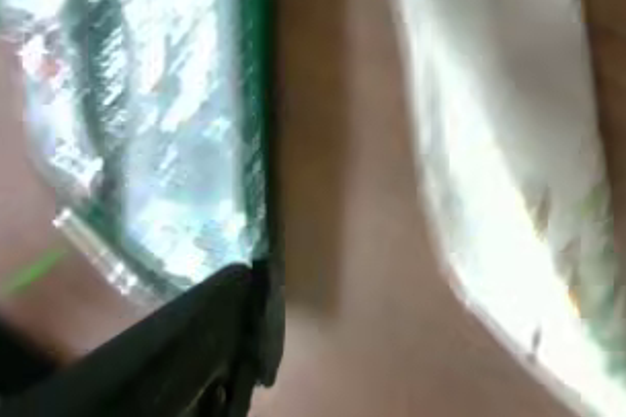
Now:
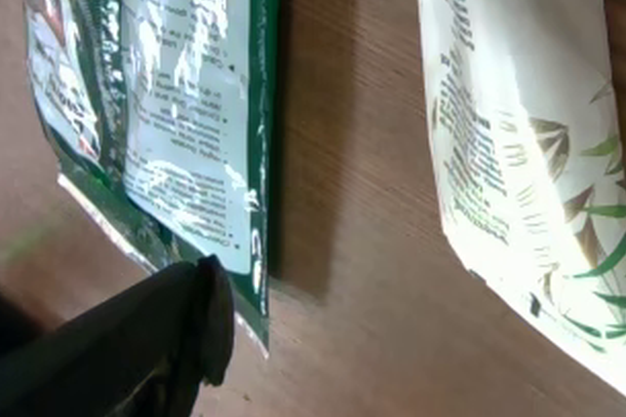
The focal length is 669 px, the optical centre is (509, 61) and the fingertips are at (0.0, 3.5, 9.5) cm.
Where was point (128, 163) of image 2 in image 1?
[128, 203]
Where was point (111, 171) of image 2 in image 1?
[112, 211]
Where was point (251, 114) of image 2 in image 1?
[245, 156]
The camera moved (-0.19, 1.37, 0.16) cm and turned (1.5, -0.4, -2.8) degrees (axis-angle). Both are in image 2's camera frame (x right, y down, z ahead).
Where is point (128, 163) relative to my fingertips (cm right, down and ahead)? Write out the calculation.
Match in image 1: (128, 203)
Lens distortion: small
Without the rotation = (128, 203) rotated by (-1.5, 0.4, 2.8) degrees = (125, 202)
Parallax in y = 202 − 163 = 39 px
Pixels from centre = 202 − 61 = 141 px
Depth = (focal length × move down − pixels from centre × move ahead) ÷ parallax = (669 × 1.37 − 141 × 0.16) ÷ 39 = (916.53 − 22.56) ÷ 39 = 893.97 ÷ 39 = 22.9 cm
Right of the camera ≈ -13.2 cm
Down from the camera ≈ 3.5 cm
From the fingertips = (right, down, depth) − fingertips = (-13.2, 3.5, 22.9) − (0.0, 3.5, 9.5) = (-13.2, 0.0, 13.4) cm
Between the fingers? no
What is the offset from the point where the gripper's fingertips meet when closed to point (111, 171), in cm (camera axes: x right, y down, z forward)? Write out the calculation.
Match in image 1: (112, 211)
Lens distortion: small
Without the rotation = (112, 211) rotated by (-1.5, 0.4, 2.8) degrees = (109, 209)
Parallax in y = 209 − 171 = 38 px
Pixels from centre = 209 − 61 = 148 px
Depth = (focal length × move down − pixels from centre × move ahead) ÷ parallax = (669 × 1.37 − 148 × 0.16) ÷ 38 = (916.53 − 23.68) ÷ 38 = 892.85 ÷ 38 = 23.5 cm
Right of the camera = (x − centre x) × depth ÷ focal length = (111 − 509) × 23.5 ÷ 669 = -14.0 cm
Down from the camera = (y − centre y) × depth ÷ focal length = (171 − 61) × 23.5 ÷ 669 = 3.9 cm
From the fingertips = (right, down, depth) − fingertips = (-14.0, 3.9, 23.5) − (0.0, 3.5, 9.5) = (-14.0, 0.4, 14.0) cm
Between the fingers? no
